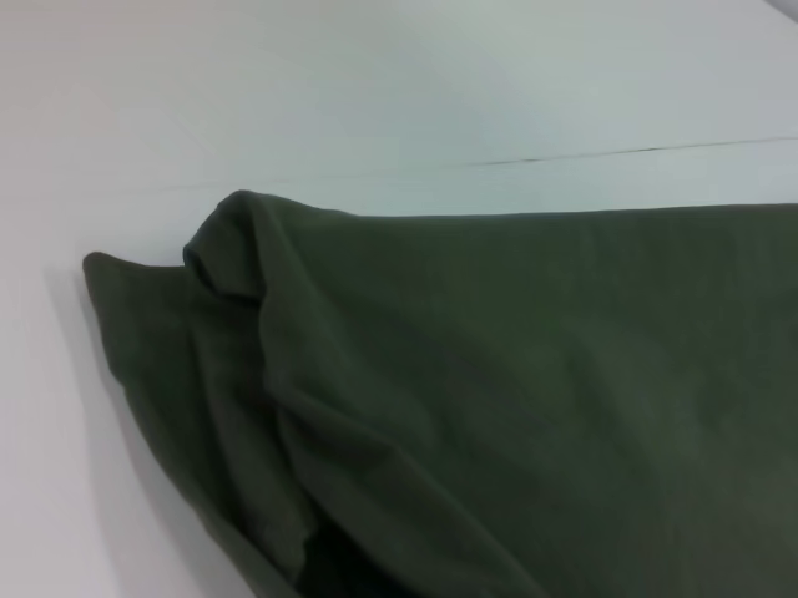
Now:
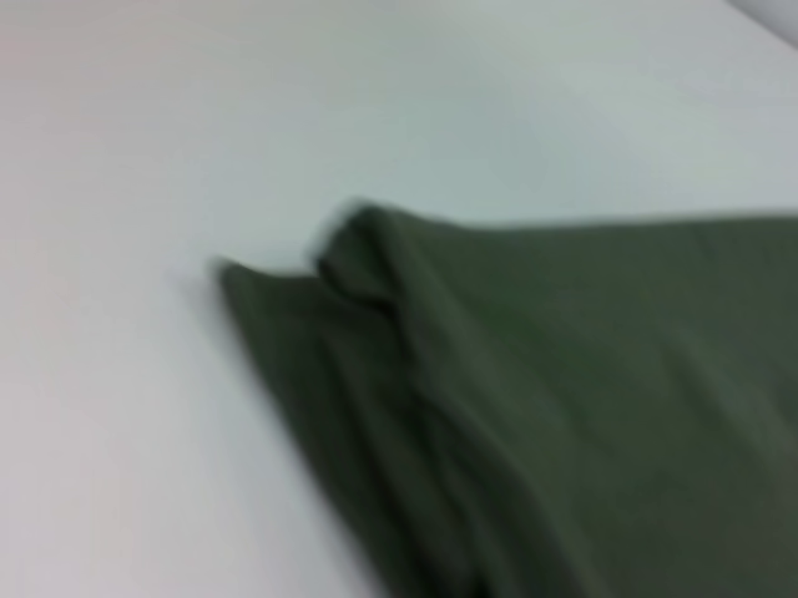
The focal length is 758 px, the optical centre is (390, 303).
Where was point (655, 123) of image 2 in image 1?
[717, 194]
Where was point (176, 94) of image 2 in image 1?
[146, 218]
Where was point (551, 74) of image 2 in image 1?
[595, 134]
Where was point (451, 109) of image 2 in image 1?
[480, 200]
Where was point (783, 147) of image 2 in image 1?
out of view
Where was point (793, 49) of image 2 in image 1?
out of view
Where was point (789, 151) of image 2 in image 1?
out of view
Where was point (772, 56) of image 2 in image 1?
out of view
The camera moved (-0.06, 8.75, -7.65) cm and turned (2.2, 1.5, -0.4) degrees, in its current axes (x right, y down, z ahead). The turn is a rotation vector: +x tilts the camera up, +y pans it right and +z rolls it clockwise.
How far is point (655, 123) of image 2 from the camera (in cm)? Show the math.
Same point in image 1: (717, 194)
Lens distortion: small
With the camera's turn undone = (717, 194) rotated by (-2.2, -1.5, 0.4) degrees = (693, 227)
Parallax in y = 227 − 123 = 104 px
Pixels from centre = 227 − 303 = -76 px
Depth = (focal length × move down − pixels from centre × move ahead) ÷ parallax = (758 × 8.75 − (-76) × (-7.65)) ÷ 104 = (6632.5 − 581.4) ÷ 104 = 6051.1 ÷ 104 = 58.2 cm
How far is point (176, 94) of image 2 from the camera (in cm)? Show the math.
Same point in image 1: (146, 218)
Lens distortion: small
With the camera's turn undone = (146, 218) rotated by (-2.2, -1.5, 0.4) degrees = (125, 245)
Parallax in y = 245 − 94 = 151 px
Pixels from centre = 245 − 303 = -58 px
Depth = (focal length × move down − pixels from centre × move ahead) ÷ parallax = (758 × 8.75 − (-58) × (-7.65)) ÷ 151 = (6632.5 − 443.7) ÷ 151 = 6188.8 ÷ 151 = 41.0 cm
